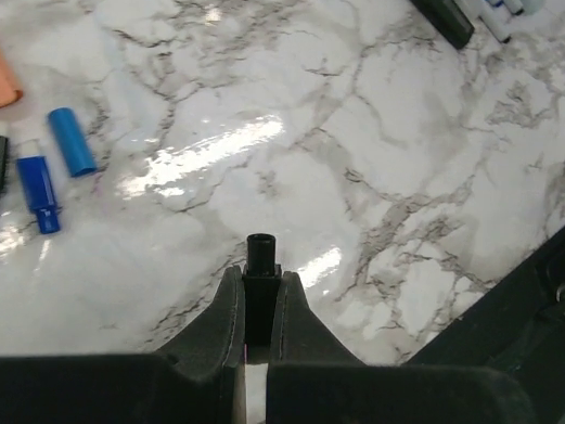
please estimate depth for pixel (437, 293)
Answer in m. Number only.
0.291
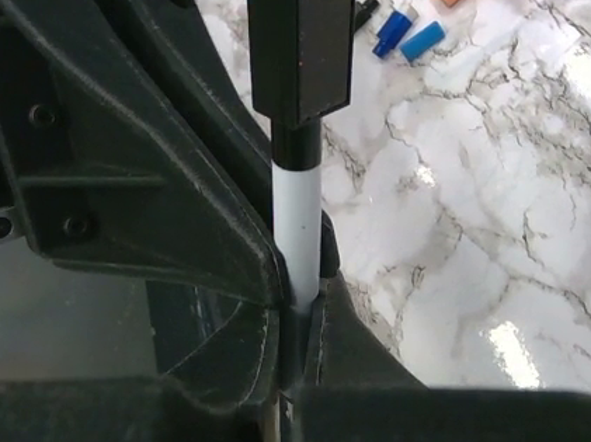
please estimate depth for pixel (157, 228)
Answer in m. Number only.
0.130
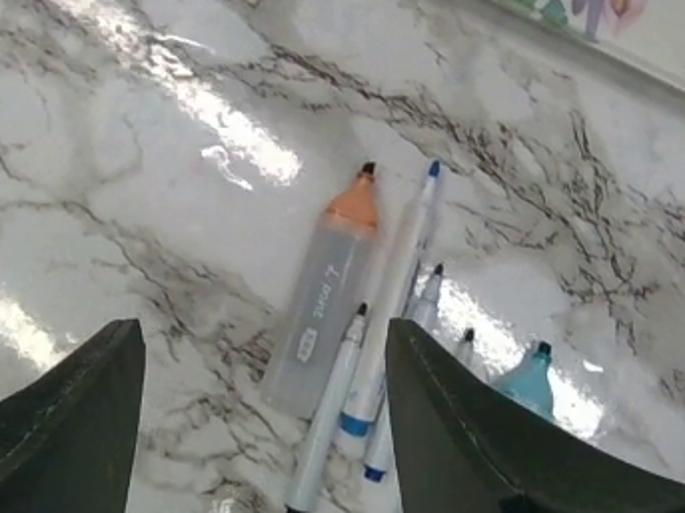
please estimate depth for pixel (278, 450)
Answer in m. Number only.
0.312
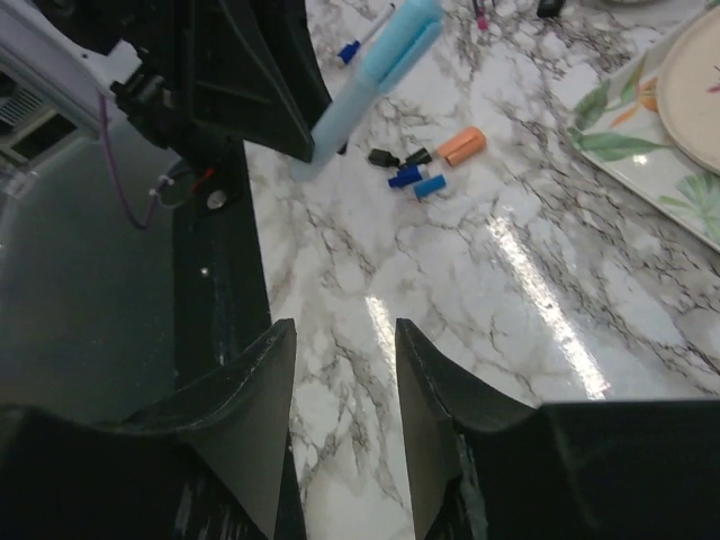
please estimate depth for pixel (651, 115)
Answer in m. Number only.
0.358
